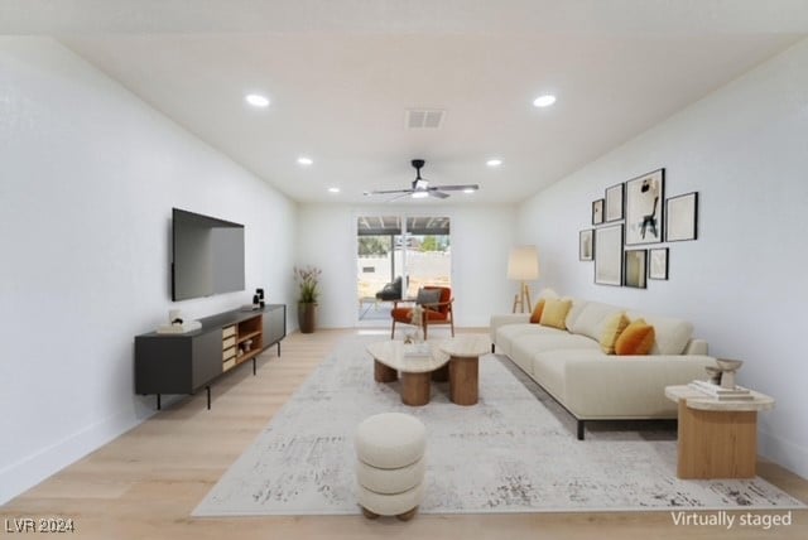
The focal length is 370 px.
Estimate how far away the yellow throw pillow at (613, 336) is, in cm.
317.4
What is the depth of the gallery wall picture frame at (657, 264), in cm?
340.9
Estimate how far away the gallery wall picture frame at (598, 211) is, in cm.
444.9
